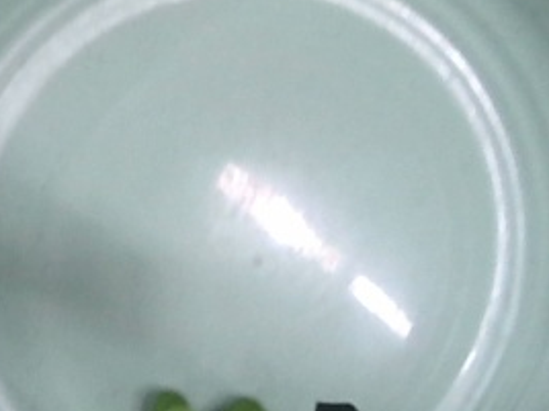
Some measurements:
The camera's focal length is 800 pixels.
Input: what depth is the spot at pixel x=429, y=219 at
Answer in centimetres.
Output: 21.9 centimeters
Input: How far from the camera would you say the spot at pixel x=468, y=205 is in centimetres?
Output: 22.0 centimeters
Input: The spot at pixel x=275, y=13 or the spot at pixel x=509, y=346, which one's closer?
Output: the spot at pixel x=275, y=13
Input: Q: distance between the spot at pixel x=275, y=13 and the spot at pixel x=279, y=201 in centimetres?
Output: 4.7 centimeters
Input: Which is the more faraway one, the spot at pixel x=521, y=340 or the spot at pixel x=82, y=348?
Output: the spot at pixel x=521, y=340
